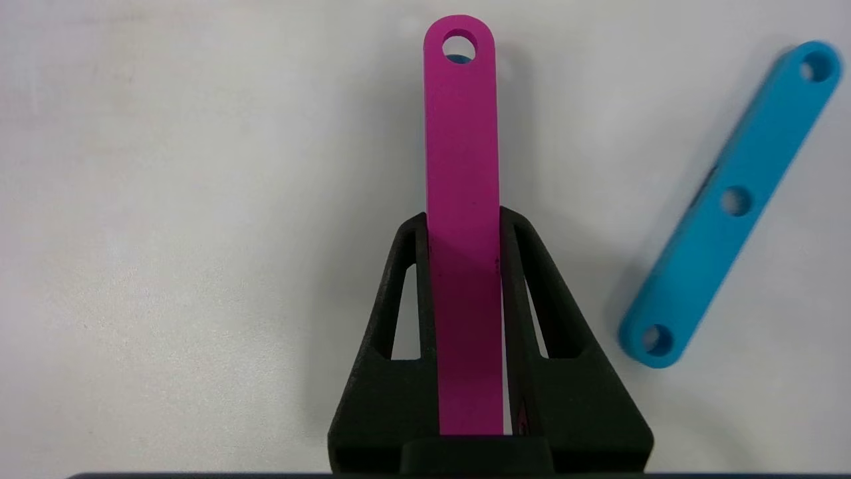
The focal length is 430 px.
Teleop here, how wide is the blue strip at (683, 281) so I can set the jaws? No need to be exact.
Answer:
19 mm
From the image, estimate how long the blue strip at (683, 281) really is. No need to be exact.
Answer:
119 mm
